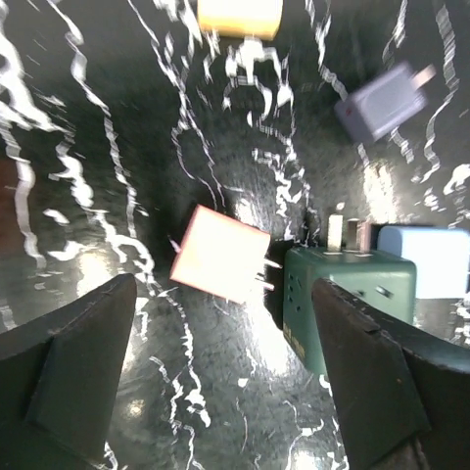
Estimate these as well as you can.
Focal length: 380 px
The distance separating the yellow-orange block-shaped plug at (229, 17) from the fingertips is 14 cm.
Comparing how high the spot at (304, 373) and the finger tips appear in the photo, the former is lower.
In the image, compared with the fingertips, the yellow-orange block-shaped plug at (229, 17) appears higher.
